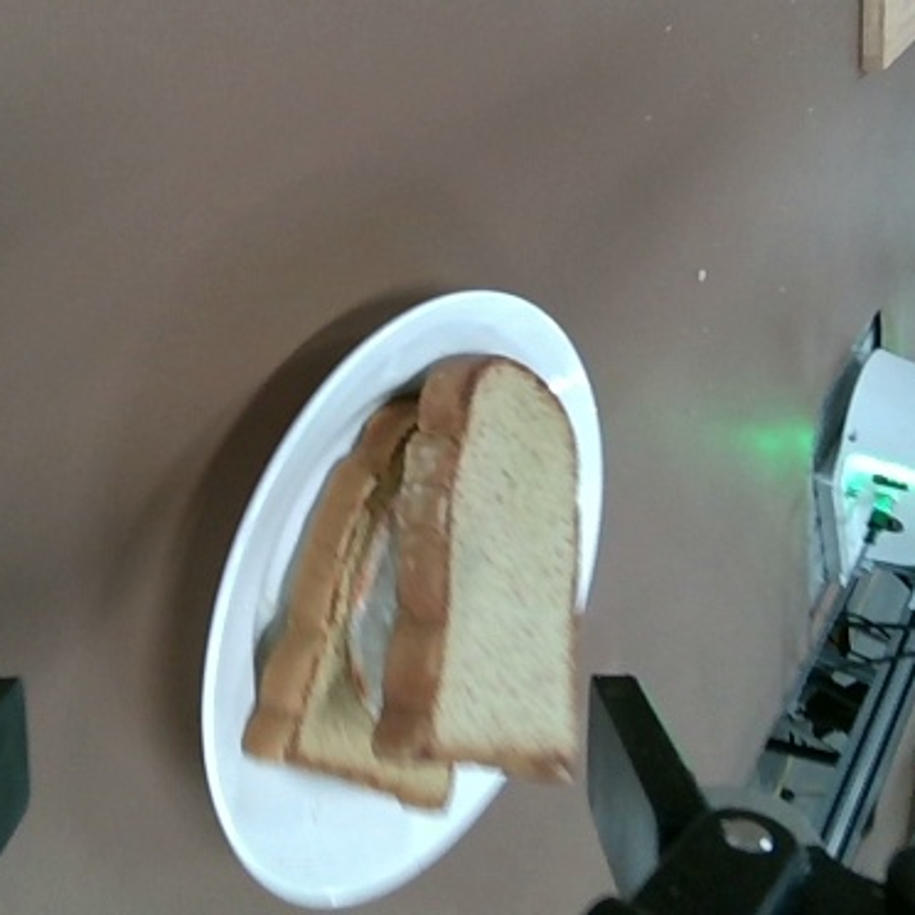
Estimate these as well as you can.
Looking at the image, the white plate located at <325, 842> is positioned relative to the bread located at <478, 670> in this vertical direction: down.
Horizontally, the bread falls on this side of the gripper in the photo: right
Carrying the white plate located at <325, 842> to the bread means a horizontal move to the right in the frame.
